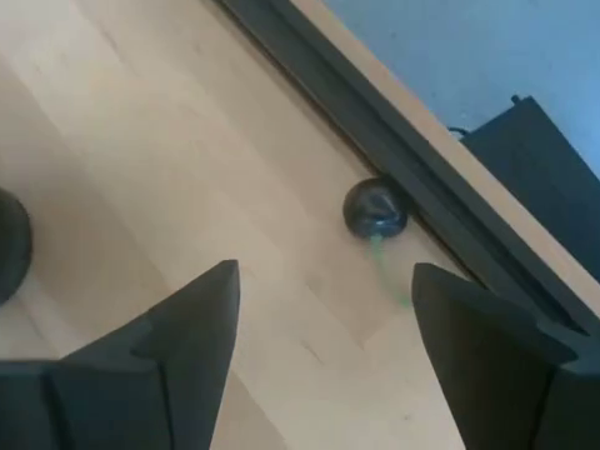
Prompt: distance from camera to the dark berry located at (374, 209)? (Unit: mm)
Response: 158

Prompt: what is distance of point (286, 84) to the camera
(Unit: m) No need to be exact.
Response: 0.18

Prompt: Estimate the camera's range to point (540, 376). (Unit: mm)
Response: 63

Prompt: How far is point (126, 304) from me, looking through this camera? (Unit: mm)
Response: 173

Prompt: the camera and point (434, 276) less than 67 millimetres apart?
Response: no

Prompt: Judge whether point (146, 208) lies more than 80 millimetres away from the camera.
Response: yes

